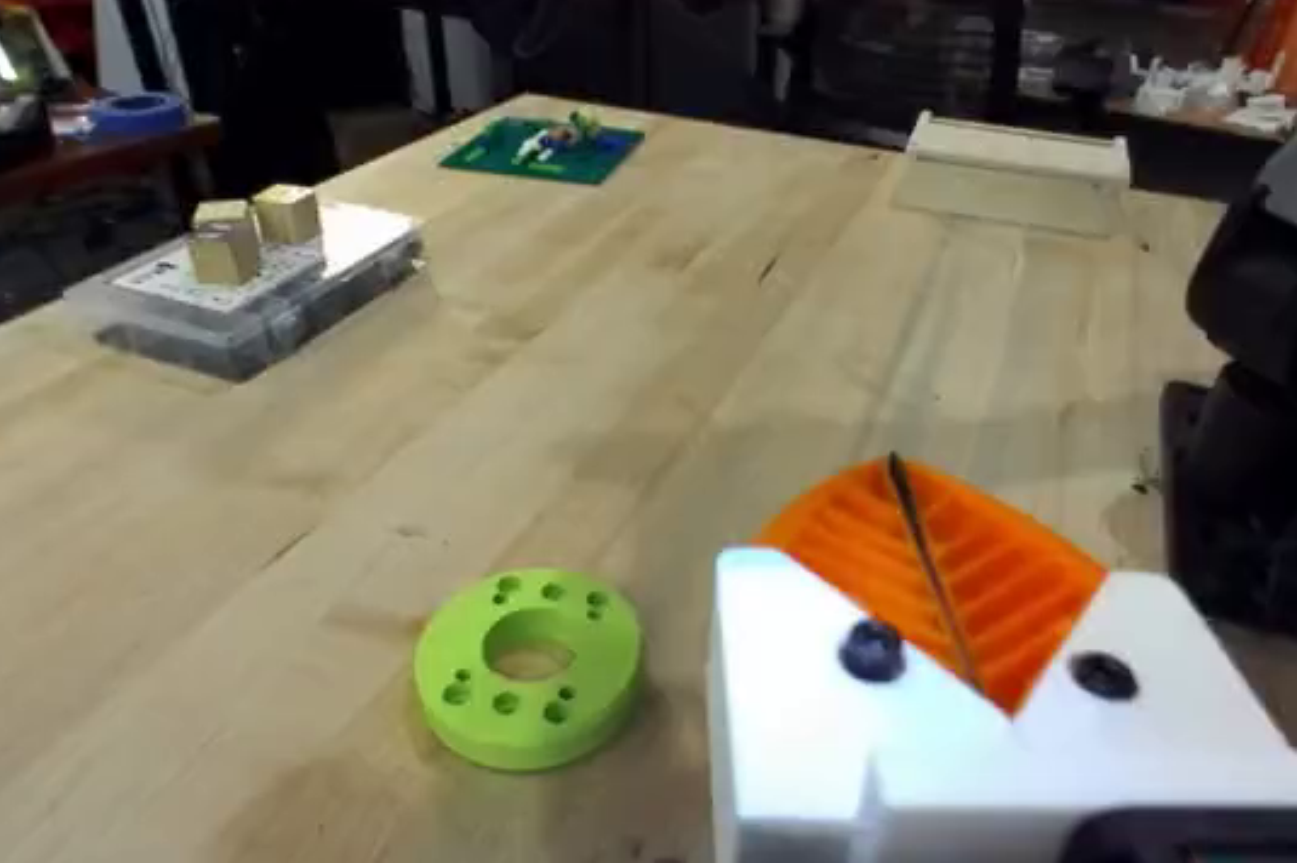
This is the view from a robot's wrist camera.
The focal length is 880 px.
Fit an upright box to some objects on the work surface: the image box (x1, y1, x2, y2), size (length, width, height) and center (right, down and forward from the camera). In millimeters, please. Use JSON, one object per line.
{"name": "green plastic ring", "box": [415, 570, 642, 771], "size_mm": [85, 82, 21], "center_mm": [-46, 95, 348]}

